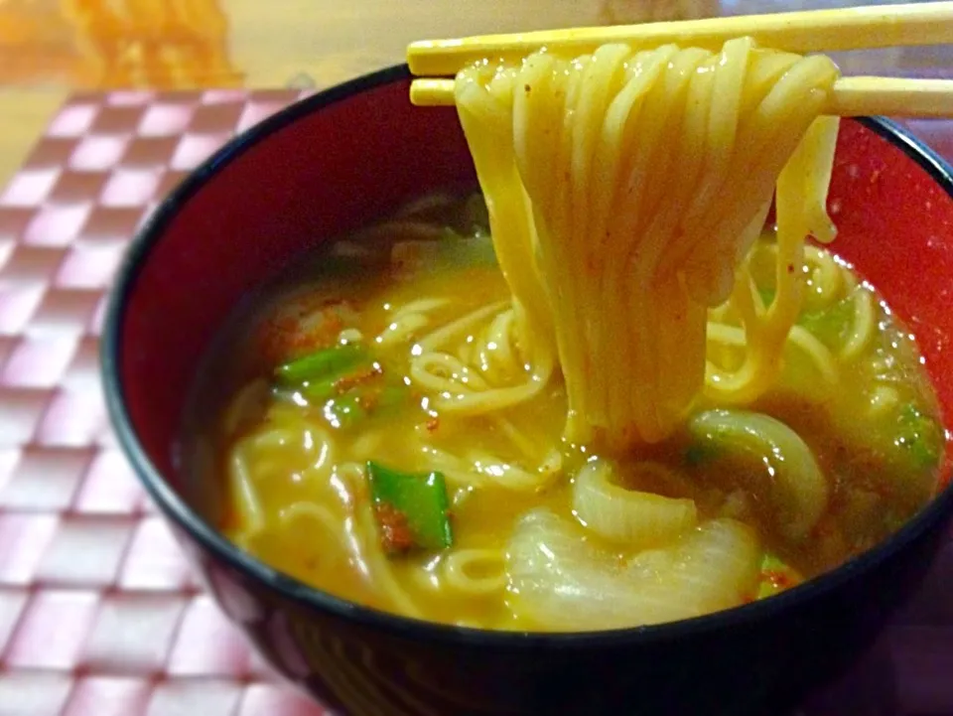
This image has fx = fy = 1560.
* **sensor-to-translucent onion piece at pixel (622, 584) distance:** 22 cm
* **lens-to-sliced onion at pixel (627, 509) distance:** 23 cm
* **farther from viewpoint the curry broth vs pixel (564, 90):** the curry broth
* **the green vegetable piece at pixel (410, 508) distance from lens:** 24 cm
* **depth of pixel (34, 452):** 26 cm
